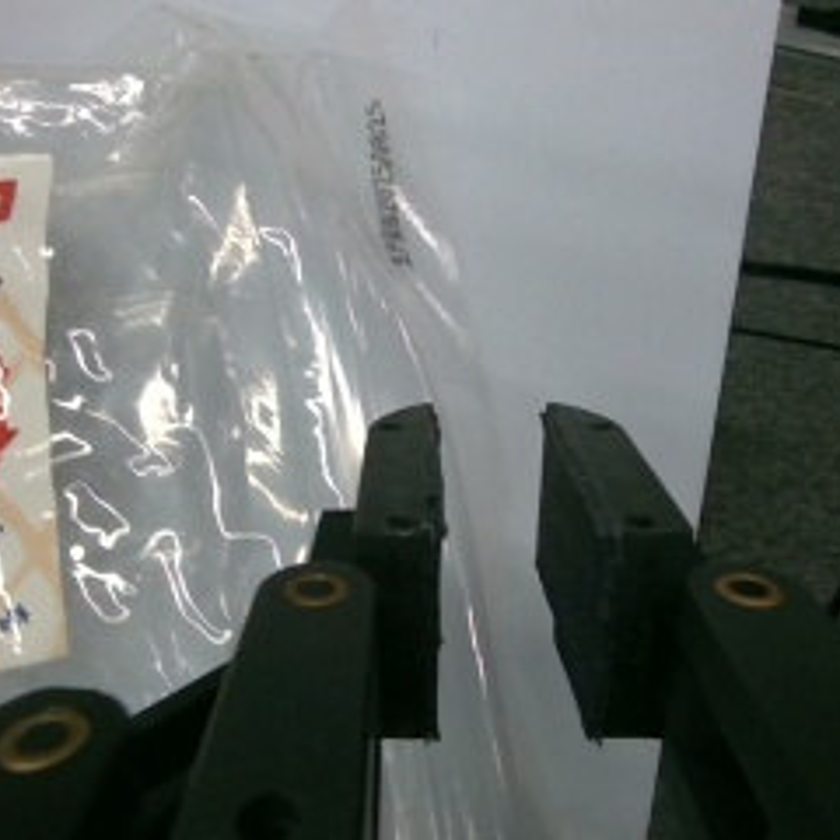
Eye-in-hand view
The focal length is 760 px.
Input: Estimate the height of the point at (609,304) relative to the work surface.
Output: 0.000 meters
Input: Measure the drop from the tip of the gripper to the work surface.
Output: 0.034 meters
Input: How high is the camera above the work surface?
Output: 0.141 meters
